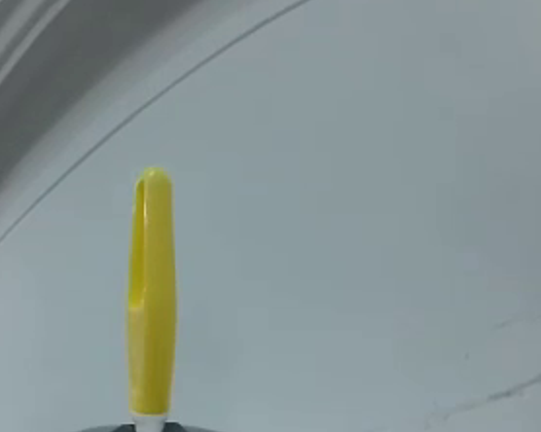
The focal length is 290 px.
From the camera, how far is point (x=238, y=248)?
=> approx. 0.675 m
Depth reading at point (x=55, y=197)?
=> approx. 0.972 m
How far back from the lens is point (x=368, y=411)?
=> approx. 0.485 m
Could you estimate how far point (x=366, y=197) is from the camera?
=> approx. 0.642 m
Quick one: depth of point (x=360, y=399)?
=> approx. 0.497 m
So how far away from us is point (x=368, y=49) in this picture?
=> approx. 0.776 m
